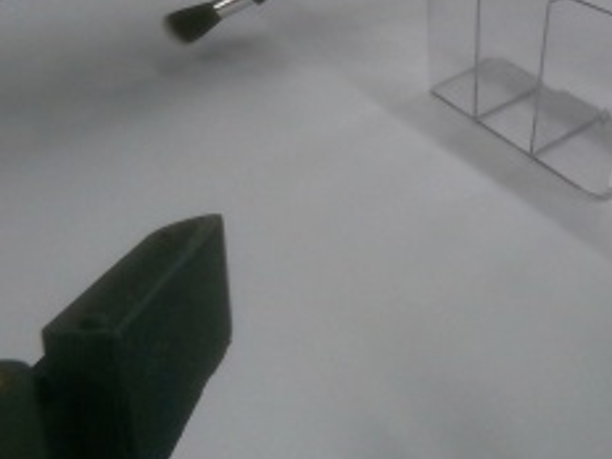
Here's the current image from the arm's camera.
Q1. Estimate how far point (1, 449) lies from point (336, 170) in the physical scene. A rough figure will do. Tell me briefly.
A1. roughly 24 centimetres

Q2. What distance separates point (531, 328) from the camera? A rough figure will do. Tell me briefly.
A2. 21 centimetres or so.

Q3. Point (336, 170) nearer to the lens than point (259, 114)? Write 1 for yes and 0 for no.
A3. 1

Q4. need distance point (346, 286) to point (85, 133)
A rough figure will do. Tell me briefly.
A4. 20 centimetres

Q5. the depth at point (38, 72)? A rough figure will do. Tell me briefly.
A5. Point (38, 72) sits about 41 centimetres away.

